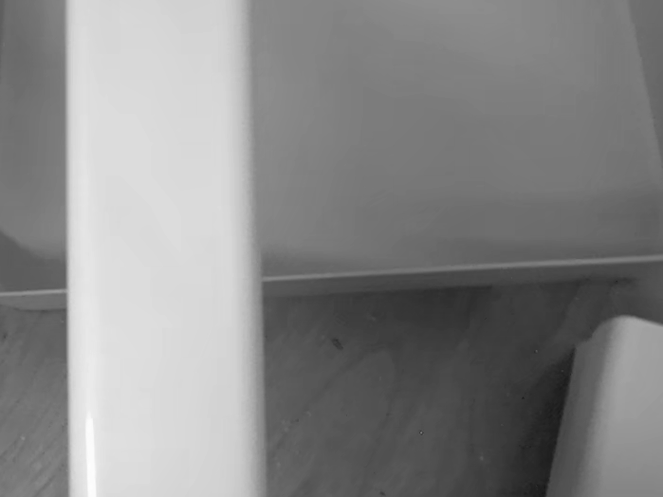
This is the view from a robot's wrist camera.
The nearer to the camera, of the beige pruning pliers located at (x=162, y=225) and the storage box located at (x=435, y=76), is the beige pruning pliers.
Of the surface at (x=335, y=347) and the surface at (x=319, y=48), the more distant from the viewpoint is the surface at (x=319, y=48).
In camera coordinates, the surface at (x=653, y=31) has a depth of 11.0 inches.
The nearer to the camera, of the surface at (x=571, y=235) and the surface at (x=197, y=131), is the surface at (x=197, y=131).
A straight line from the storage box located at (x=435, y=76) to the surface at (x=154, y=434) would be 9.0 inches long.
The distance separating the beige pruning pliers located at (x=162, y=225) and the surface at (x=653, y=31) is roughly 9.8 inches.
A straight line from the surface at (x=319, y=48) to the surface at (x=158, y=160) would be 8.2 inches long.
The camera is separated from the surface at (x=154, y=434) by 3.0 inches.
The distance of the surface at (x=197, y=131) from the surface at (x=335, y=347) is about 6.4 inches.
